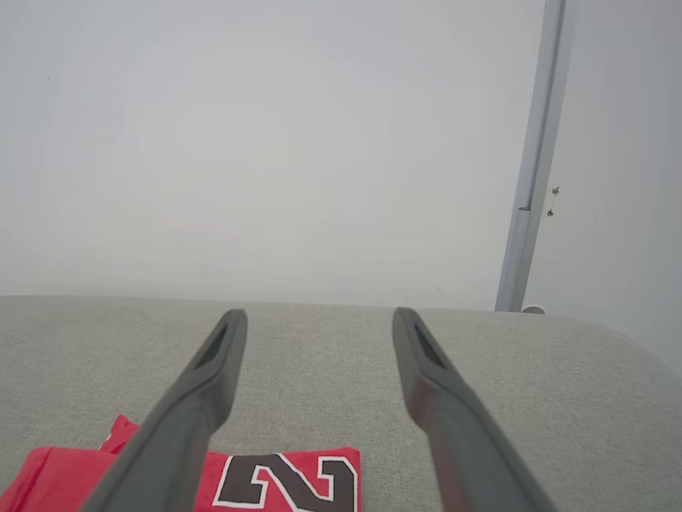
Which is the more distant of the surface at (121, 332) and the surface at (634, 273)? the surface at (634, 273)
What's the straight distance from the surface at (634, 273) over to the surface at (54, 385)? 0.897 m
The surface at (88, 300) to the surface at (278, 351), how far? 0.353 m
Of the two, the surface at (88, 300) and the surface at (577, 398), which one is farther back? the surface at (88, 300)
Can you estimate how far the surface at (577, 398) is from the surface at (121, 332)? 0.495 m
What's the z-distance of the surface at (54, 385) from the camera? 0.333 m
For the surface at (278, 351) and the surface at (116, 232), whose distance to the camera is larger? the surface at (116, 232)
